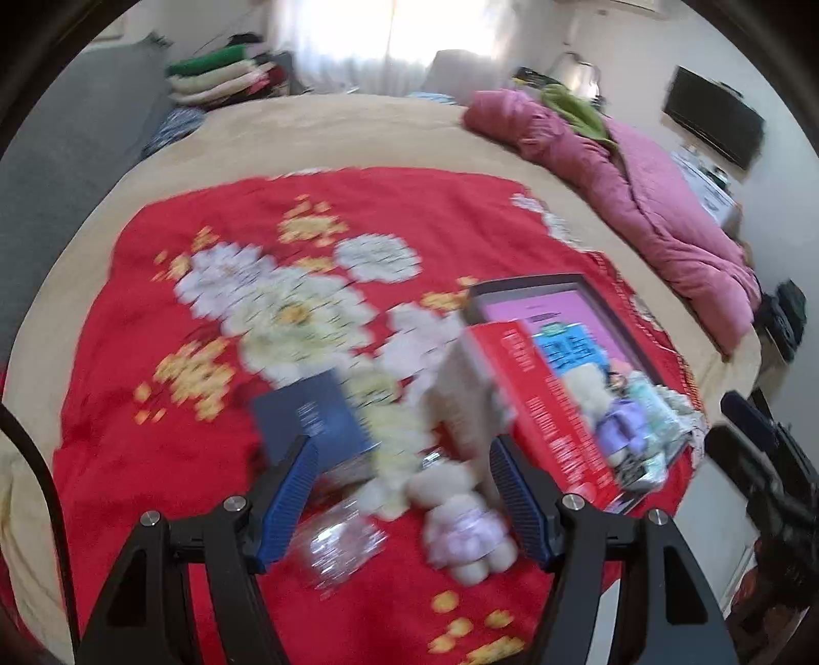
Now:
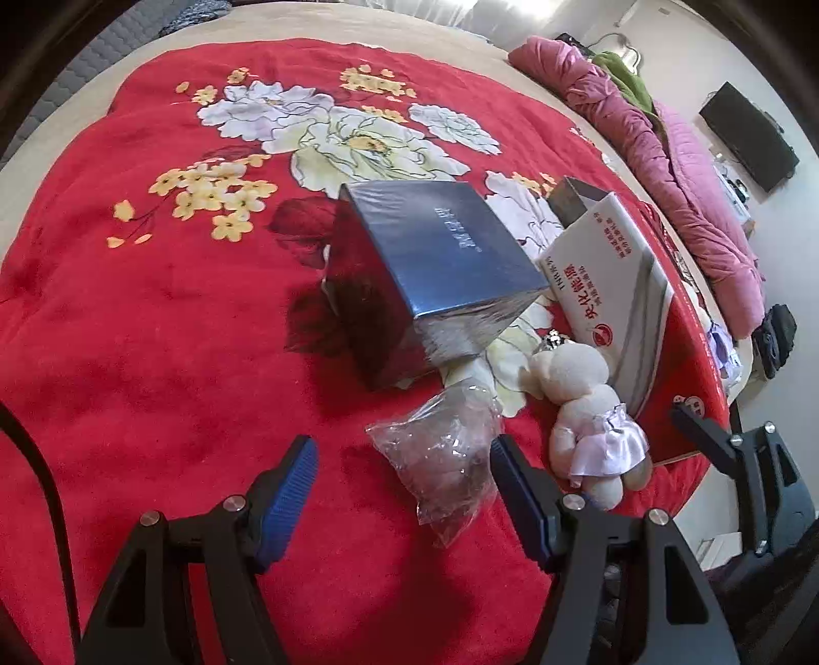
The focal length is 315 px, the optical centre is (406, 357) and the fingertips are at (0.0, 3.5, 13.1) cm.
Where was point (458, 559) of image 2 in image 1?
[365, 608]
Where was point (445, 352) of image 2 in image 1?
[343, 481]
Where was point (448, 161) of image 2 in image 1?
[361, 308]
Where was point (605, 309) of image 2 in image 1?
[470, 430]
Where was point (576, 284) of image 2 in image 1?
[453, 408]
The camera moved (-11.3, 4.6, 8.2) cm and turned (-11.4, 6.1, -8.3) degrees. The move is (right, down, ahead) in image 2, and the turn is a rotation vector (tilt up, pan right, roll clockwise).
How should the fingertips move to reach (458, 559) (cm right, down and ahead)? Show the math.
Same point in image 1: (365, 608)
Lens distortion: too large to triangulate
Depth by eye ≈ 12.0 cm
Right of the camera ≈ 2.3 cm
Down from the camera ≈ 9.2 cm
Offset = (right, down, depth) − fingertips = (2.3, 9.2, 12.0) − (0.0, 3.5, 13.1) = (2.3, 5.7, -1.1) cm
Is that point where the fingertips would close? no
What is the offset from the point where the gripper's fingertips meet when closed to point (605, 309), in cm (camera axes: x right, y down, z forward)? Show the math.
Same point in image 1: (470, 430)
Lens distortion: too large to triangulate
Depth by eye ≈ 17.7 cm
Right of the camera ≈ 13.2 cm
Down from the camera ≈ -3.2 cm
Offset = (right, down, depth) − fingertips = (13.2, -3.2, 17.7) − (0.0, 3.5, 13.1) = (13.2, -6.7, 4.6) cm
Is that point where the fingertips would close? no
